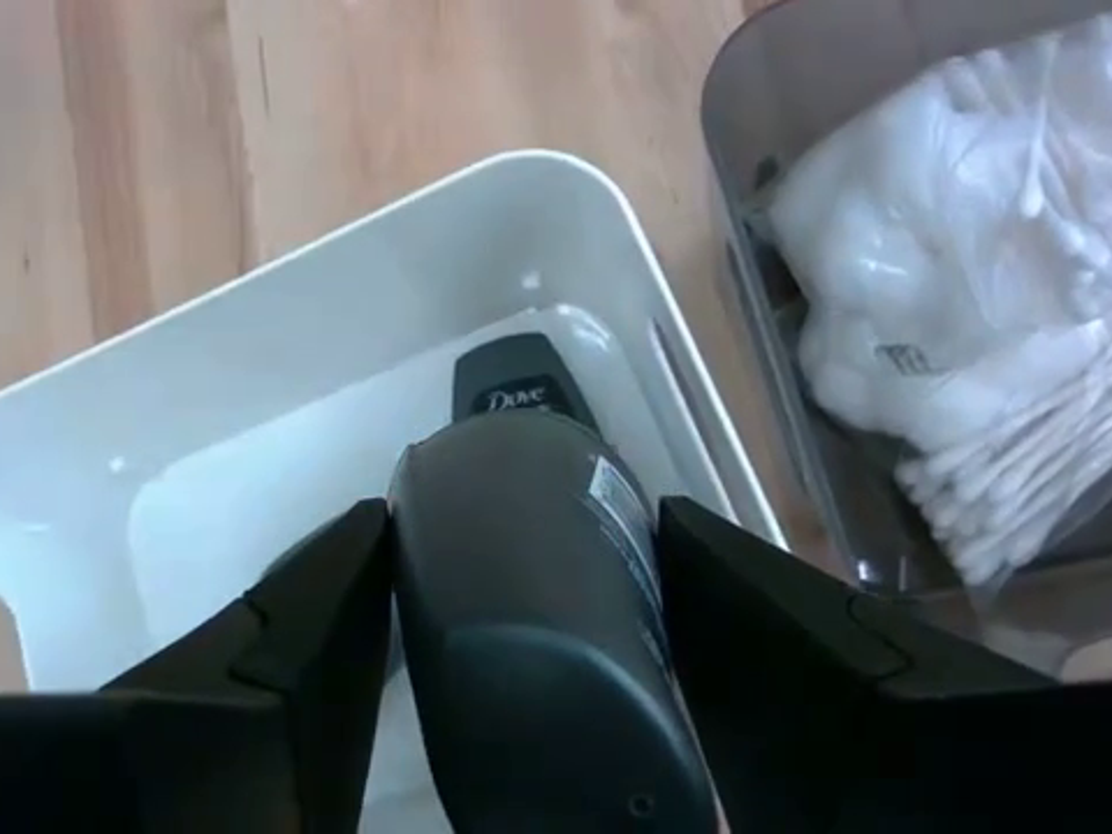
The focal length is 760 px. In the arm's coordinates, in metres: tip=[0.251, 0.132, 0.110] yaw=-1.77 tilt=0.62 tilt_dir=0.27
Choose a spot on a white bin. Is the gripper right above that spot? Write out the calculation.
White bin: at (193, 348)
Spot straight below the gripper: (538, 541)
Error right in the image ≈ -0.099 m
Error up in the image ≈ 0.049 m
Image right, in the arm's axes = (cos(yaw), sin(yaw)) = (cos(-1.77), sin(-1.77)) = (-0.198, -0.980)
Image up, in the arm's axes = (-sin(yaw), cos(yaw)) = (0.980, -0.198)
Move = error right × image right + error up × image up = -0.099 × (-0.198, -0.980) + 0.049 × (0.980, -0.198) = (0.068, 0.087) m
Target = tip + move = (0.251, 0.132) + (0.068, 0.087) = (0.319, 0.219) m
Distance to move = √(0.068² + 0.087²) = 0.110 m
Lined up (within 0.02 m)? 0.110 ≥ 0.02, so no
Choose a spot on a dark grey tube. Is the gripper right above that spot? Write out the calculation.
Dark grey tube: at (527, 589)
Spot straight below the gripper: (538, 541)
Error right in the image ≈ 0.006 m
Error up in the image ≈ -0.006 m
Image right, in the arm's axes = (cos(yaw), sin(yaw)) = (cos(-1.77), sin(-1.77)) = (-0.198, -0.980)
Image up, in the arm's axes = (-sin(yaw), cos(yaw)) = (0.980, -0.198)
Move = error right × image right + error up × image up = 0.006 × (-0.198, -0.980) + (-0.006) × (0.980, -0.198) = (-0.007, -0.005) m
Target = tip + move = (0.251, 0.132) + (-0.007, -0.005) = (0.244, 0.127) m
Distance to move = √((-0.007)² + (-0.005)²) = 0.009 m
Lined up (within 0.02 m)? 0.009 < 0.02, so yes
